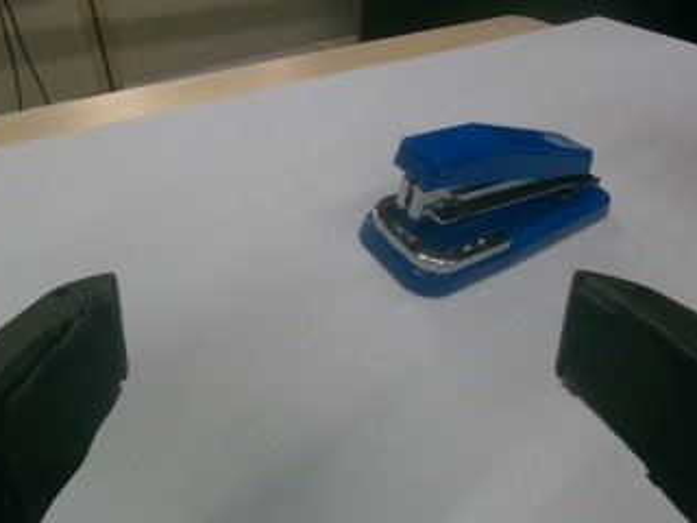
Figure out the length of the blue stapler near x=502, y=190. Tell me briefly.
The maximum extent of the blue stapler near x=502, y=190 is roughly 114 mm.
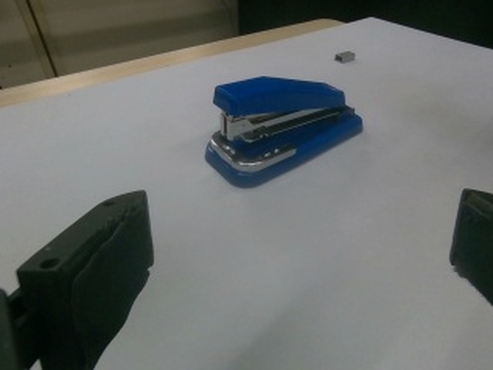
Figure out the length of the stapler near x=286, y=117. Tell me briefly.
The maximum extent of the stapler near x=286, y=117 is roughly 110 mm.
